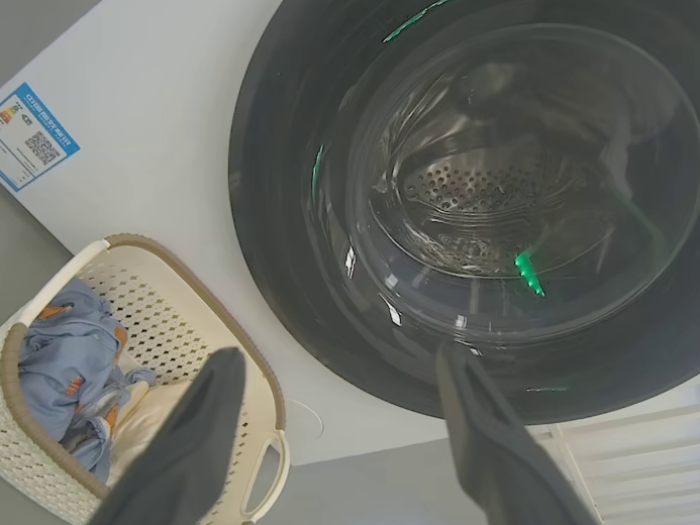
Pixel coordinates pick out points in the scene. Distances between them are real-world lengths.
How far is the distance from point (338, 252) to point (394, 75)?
0.533 feet

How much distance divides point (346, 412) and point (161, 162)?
375mm

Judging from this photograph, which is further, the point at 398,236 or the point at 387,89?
the point at 398,236

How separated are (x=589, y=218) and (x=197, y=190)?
0.367 m

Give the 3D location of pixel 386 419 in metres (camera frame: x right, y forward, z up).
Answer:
(0.046, 0.635, -0.200)

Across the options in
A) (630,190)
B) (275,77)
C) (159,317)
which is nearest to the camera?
(275,77)

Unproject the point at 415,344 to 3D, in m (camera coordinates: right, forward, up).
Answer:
(0.067, 0.515, -0.085)

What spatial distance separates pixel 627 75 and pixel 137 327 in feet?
1.712

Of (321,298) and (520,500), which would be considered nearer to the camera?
(520,500)

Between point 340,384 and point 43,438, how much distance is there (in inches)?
12.80

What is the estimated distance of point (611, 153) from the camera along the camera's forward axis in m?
0.431

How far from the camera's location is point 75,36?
1.287ft

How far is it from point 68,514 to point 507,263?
1.546 ft

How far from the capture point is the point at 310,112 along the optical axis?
0.378m

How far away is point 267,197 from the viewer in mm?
417

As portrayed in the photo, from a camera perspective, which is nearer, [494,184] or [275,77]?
[275,77]

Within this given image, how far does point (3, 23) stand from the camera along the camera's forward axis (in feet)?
1.849

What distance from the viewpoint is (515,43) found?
371 millimetres

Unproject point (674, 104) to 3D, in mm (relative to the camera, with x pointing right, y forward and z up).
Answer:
(247, 379, 121)

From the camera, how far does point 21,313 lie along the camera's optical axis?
366mm

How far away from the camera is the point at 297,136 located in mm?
388

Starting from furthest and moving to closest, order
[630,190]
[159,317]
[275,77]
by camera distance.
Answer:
[159,317]
[630,190]
[275,77]

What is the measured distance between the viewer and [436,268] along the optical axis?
1.759ft
